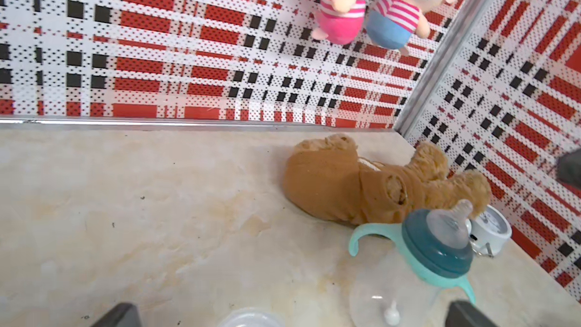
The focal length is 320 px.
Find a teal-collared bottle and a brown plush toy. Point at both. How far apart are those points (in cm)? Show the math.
Teal-collared bottle: at (439, 269), depth ≈ 28.4 cm
Brown plush toy: at (353, 190), depth ≈ 43.8 cm
Difference across the image ≈ 6.1 cm
Depth difference = 43.8 − 28.4 = 15.4 cm
Straight-line distance = √(difference across the image² + depth difference²) = √(6.1² + 15.4²) = 16.6 cm
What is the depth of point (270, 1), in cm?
54.7
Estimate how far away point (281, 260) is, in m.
0.395
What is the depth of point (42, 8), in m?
0.407
